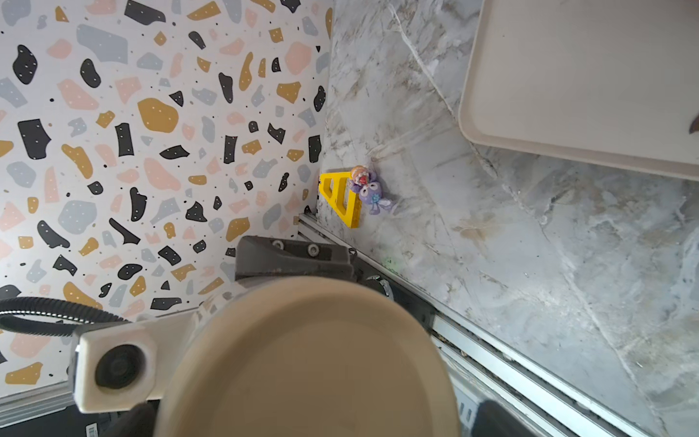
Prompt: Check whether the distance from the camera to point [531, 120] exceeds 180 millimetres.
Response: yes

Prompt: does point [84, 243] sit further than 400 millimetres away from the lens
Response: yes

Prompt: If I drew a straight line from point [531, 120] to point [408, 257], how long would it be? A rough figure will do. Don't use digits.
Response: two hundred twenty-five millimetres

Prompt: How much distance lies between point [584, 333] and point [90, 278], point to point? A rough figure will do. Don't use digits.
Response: seven hundred thirty-five millimetres

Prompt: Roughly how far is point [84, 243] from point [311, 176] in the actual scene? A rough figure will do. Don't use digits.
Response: four hundred sixty-six millimetres

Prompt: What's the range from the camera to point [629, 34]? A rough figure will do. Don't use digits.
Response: two hundred eighty-six millimetres

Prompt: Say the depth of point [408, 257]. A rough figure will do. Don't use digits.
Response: four hundred ninety-three millimetres

